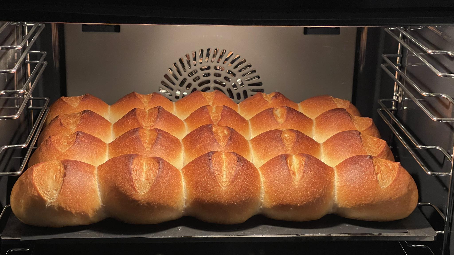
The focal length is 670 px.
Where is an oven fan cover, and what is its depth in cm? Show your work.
Position in the image: (211, 75)
Endpoints: (164, 76), (258, 75)
Span in the image = sqrt((258 - 164)^2 + (76 - 75)^2) = 94 px
Real span ≈ 13.7 cm
Distance = focal length * real span / span in the image = 670 * 13.7 / 94 = 97.6 cm
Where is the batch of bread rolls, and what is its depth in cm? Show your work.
Position in the image: (209, 161)
Endpoints: (29, 161), (400, 164)
Span in the image = sqrt((400 - 29)^2 + (164 - 161)^2) = 371 px
Real span ≈ 44.6 cm
Distance = focal length * real span / span in the image = 670 * 44.6 / 371 = 80.5 cm
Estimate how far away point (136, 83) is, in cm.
97.8
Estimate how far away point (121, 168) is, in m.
0.786
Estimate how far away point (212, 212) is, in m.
0.784
